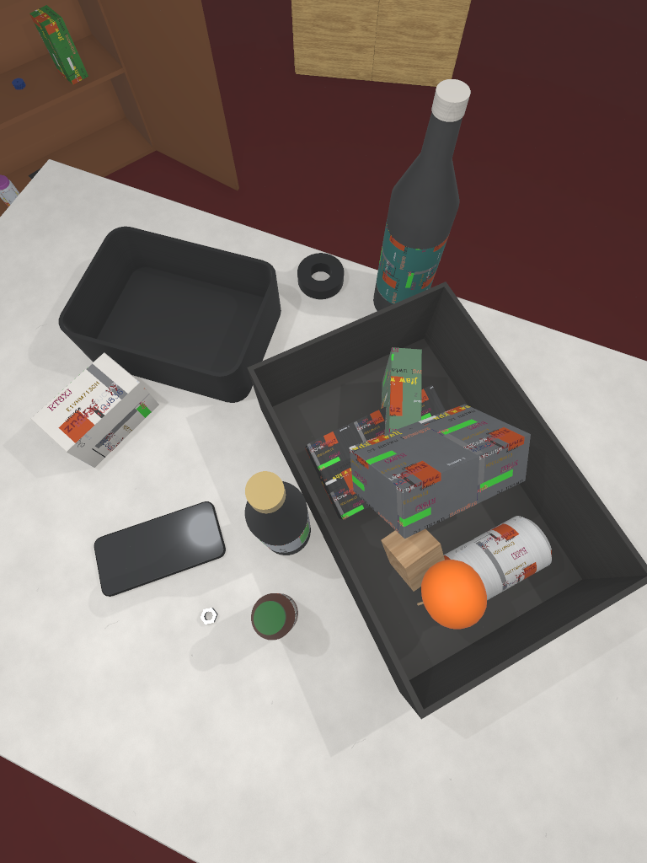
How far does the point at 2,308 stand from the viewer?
674 mm

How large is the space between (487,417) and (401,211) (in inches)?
9.54

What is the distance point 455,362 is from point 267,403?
265 millimetres

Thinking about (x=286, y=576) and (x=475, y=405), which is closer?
(x=286, y=576)

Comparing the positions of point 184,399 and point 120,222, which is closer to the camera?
point 184,399

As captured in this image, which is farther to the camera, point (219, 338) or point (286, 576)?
point (219, 338)

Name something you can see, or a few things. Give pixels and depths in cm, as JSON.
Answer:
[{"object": "phone", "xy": [158, 548], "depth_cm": 55.0}, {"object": "bin", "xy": [175, 312], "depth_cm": 66.9}]

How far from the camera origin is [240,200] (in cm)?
181.4

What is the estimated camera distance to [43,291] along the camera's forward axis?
68.5 centimetres

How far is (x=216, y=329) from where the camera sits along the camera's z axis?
660 millimetres

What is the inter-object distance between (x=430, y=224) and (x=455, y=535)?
0.36 metres

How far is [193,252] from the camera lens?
2.061 feet

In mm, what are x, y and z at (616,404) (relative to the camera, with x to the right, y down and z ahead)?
(402, -36, 625)

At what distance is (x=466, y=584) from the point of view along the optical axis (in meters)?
0.42

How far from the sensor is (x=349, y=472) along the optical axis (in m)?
0.54

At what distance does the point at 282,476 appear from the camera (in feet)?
1.93

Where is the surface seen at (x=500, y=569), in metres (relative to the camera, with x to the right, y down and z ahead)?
(0.190, 0.148, 0.488)

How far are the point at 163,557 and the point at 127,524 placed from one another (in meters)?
0.07
